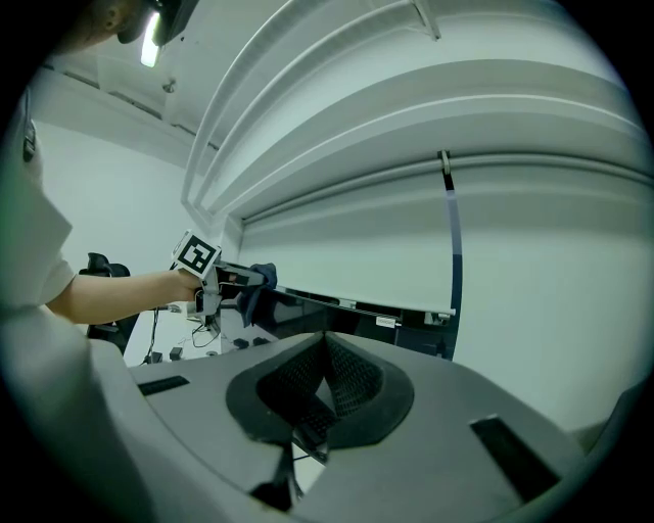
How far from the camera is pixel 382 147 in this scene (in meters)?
0.541

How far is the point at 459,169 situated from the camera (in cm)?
46.4

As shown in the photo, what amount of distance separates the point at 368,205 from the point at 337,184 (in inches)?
9.21

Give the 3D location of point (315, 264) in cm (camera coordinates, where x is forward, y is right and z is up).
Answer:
(84.9, -6.1, -2.5)

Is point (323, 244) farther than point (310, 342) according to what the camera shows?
Yes

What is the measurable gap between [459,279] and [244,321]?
2.267 ft

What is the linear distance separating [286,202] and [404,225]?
838mm

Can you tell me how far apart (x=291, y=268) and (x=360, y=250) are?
473 millimetres

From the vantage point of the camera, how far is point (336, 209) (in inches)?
32.56

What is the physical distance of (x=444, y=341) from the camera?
42.5 cm

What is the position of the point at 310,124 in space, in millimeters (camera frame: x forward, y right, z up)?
(654, -84, 707)

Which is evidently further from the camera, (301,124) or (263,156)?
(263,156)

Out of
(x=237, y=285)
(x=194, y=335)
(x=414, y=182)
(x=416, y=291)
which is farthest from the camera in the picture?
(x=194, y=335)

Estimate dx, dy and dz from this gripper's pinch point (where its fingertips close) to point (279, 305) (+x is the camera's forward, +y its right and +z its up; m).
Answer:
(0.193, -0.088, -0.041)

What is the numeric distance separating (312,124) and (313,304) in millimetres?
880

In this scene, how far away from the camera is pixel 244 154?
3.596ft

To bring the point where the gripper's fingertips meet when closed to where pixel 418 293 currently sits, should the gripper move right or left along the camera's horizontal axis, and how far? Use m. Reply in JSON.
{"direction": "right", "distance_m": 0.346}

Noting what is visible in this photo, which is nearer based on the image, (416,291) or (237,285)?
(237,285)

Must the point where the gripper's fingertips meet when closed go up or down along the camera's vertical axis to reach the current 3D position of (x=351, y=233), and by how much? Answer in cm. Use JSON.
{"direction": "up", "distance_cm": 18.0}

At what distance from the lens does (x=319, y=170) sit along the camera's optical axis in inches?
29.39

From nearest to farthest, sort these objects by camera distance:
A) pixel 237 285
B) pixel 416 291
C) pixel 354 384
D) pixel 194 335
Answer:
pixel 354 384 → pixel 237 285 → pixel 416 291 → pixel 194 335

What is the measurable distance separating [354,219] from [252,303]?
1.960 ft

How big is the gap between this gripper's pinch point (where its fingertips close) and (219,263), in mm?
266

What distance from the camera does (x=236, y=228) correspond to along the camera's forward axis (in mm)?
1538

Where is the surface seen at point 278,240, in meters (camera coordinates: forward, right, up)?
(1.118, -0.356, 0.141)

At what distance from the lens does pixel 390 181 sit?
0.655 m

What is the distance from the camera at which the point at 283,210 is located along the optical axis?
1.153m
